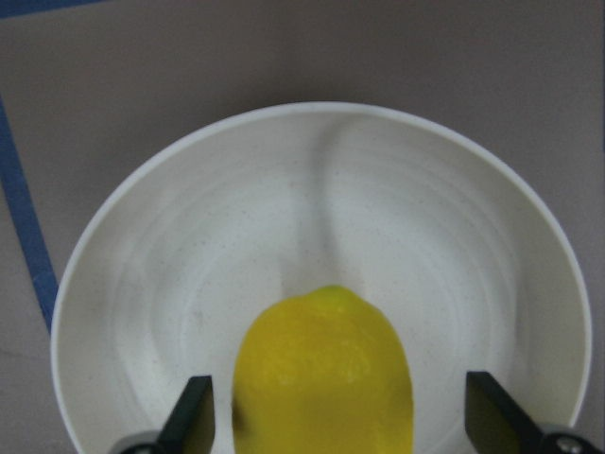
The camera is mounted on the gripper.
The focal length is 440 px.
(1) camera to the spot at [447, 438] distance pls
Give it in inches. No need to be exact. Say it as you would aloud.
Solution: eight inches
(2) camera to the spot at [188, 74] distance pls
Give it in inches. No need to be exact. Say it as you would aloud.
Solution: six inches
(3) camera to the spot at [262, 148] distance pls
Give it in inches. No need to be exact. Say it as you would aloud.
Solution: six inches
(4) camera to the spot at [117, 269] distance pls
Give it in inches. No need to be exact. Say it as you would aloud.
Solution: seven inches
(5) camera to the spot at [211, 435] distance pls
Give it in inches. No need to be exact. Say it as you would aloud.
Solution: six inches
